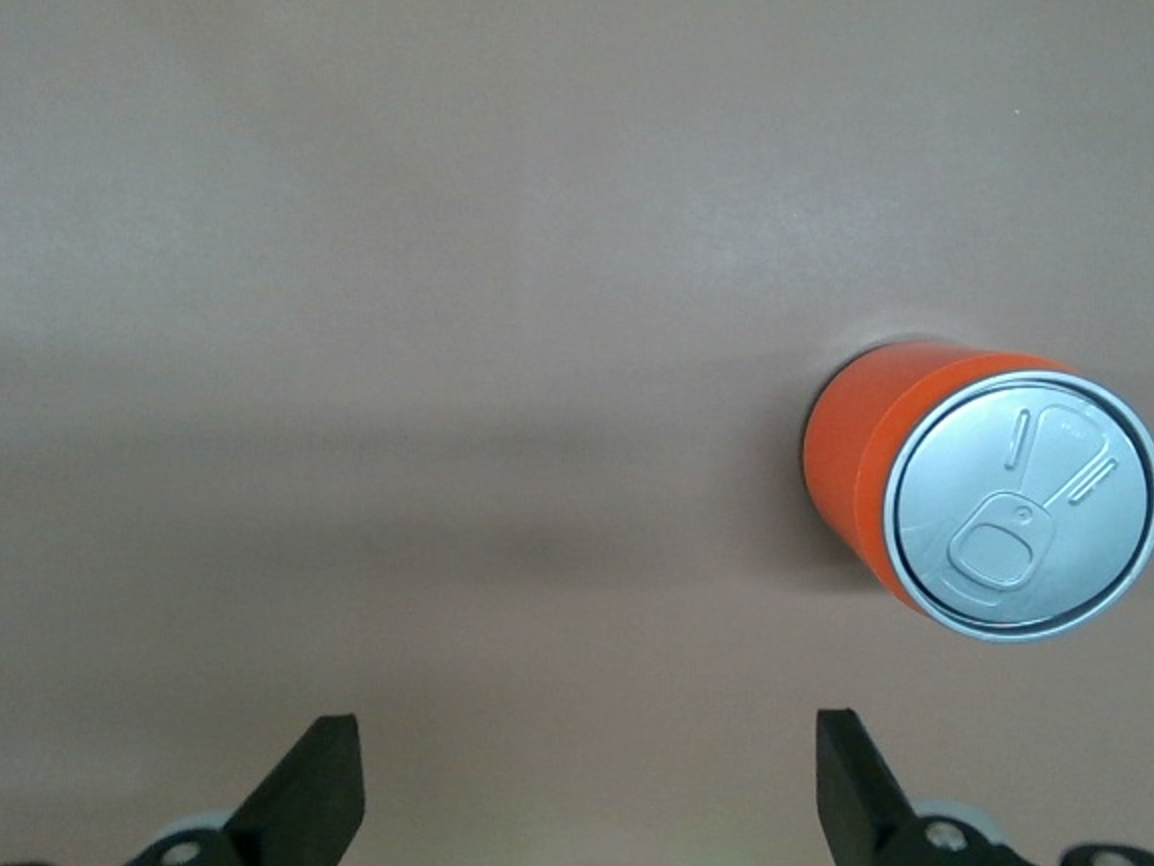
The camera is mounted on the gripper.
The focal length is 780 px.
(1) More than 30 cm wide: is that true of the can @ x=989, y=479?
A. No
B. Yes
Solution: A.
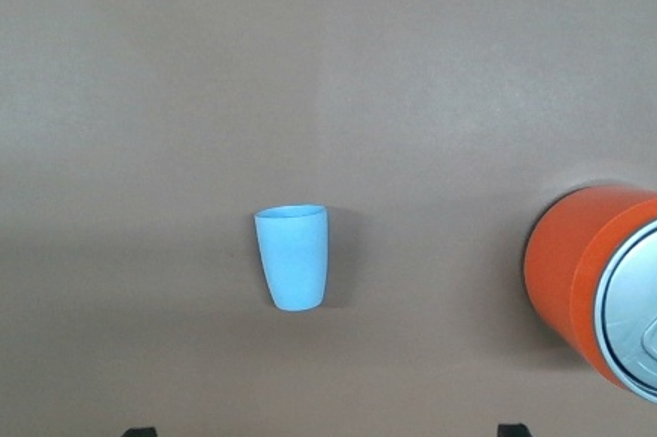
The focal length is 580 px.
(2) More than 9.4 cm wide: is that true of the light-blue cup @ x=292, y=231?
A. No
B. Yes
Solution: A.
